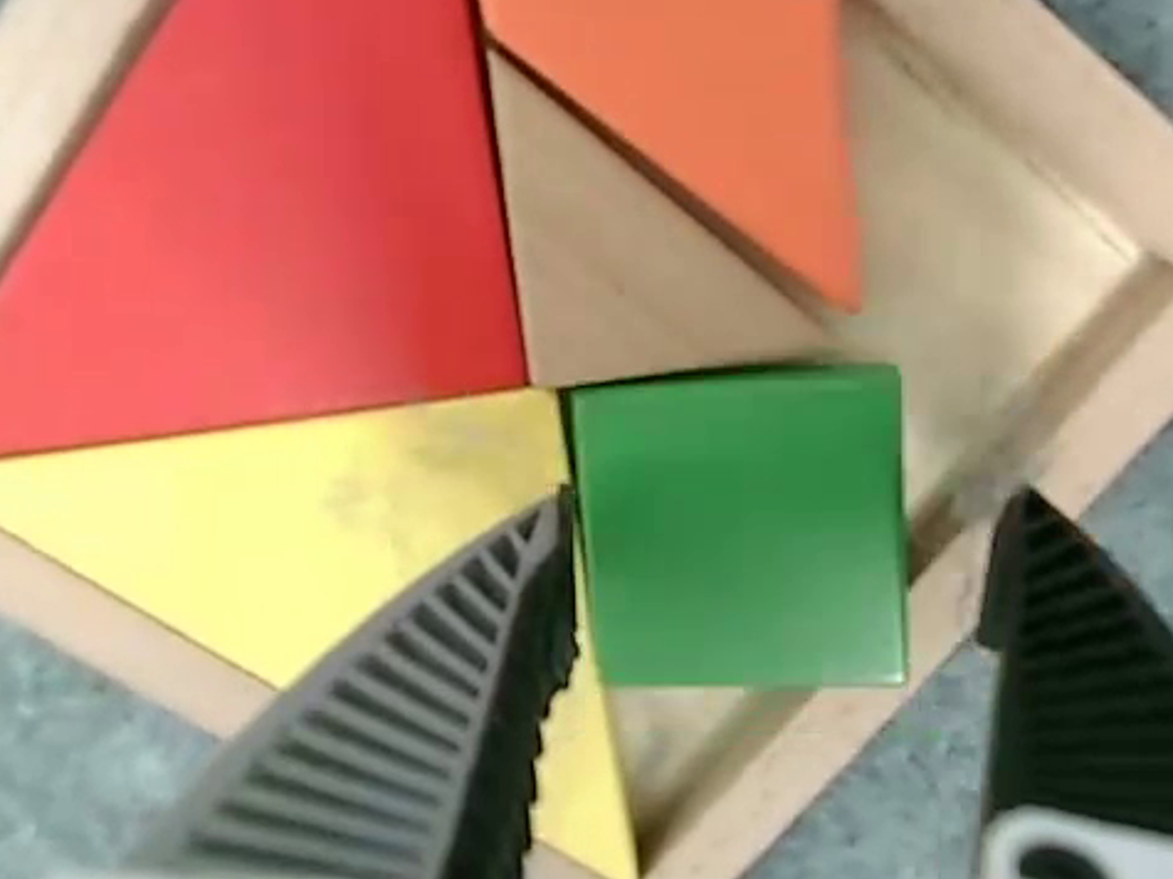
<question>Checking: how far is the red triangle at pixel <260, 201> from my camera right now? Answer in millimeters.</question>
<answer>~107 millimeters</answer>
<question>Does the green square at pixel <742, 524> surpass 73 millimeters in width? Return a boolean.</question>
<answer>false</answer>
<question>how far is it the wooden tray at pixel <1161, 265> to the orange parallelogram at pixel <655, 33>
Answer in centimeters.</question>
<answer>~5.9 centimeters</answer>
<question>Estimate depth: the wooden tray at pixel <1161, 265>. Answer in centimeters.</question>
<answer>~11.9 centimeters</answer>
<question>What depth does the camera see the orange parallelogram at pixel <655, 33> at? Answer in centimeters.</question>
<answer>~10.1 centimeters</answer>
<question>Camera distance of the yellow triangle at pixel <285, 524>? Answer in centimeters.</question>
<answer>~12.4 centimeters</answer>
